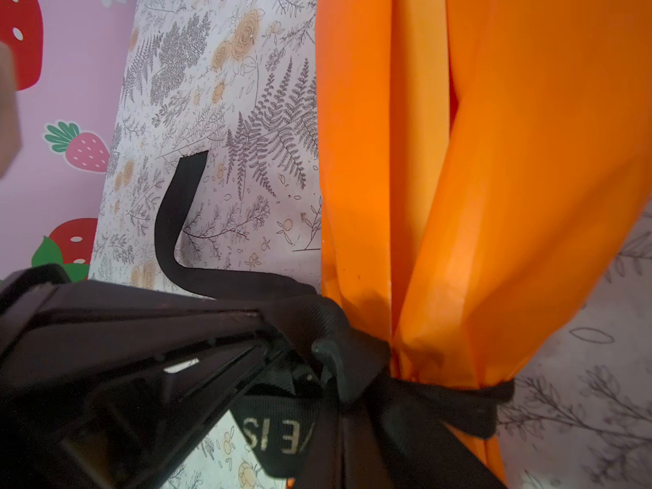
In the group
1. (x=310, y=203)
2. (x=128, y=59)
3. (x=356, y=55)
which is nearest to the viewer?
(x=356, y=55)

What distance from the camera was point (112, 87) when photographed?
1.783ft

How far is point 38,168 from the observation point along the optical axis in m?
0.484

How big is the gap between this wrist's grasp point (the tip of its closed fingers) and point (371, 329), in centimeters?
2.3

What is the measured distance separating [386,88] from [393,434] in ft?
0.320

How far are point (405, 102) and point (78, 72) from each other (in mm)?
665

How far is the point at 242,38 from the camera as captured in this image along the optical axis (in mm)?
262

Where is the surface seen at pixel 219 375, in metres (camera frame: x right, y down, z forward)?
(-0.042, 0.048, 0.113)

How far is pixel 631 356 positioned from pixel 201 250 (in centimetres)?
28.3

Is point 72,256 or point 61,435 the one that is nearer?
point 61,435

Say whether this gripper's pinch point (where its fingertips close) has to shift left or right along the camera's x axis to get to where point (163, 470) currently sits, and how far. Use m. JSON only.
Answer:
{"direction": "left", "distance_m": 0.060}

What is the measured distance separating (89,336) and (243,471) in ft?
0.540

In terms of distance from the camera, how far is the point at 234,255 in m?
0.230

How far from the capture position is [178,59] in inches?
13.97

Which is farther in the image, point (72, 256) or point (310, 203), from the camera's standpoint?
point (72, 256)

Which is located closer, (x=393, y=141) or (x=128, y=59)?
(x=393, y=141)

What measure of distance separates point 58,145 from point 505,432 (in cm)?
69.7

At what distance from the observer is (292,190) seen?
195mm

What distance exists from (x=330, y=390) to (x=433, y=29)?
0.377 ft

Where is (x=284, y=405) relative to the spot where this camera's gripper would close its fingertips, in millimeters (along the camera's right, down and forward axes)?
(-21, 10, 15)

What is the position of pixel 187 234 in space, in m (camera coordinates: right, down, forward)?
(-0.138, -0.009, 0.286)

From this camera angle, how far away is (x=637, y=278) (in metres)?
0.085

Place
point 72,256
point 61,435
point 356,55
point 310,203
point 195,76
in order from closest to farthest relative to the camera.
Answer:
point 61,435 → point 356,55 → point 310,203 → point 195,76 → point 72,256

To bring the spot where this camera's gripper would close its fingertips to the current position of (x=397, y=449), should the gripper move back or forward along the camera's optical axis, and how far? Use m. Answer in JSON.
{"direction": "back", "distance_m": 0.030}

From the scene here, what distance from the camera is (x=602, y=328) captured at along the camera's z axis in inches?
3.51

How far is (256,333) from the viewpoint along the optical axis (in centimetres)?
10.5

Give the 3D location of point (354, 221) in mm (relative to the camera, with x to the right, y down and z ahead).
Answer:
(11, -8, 103)
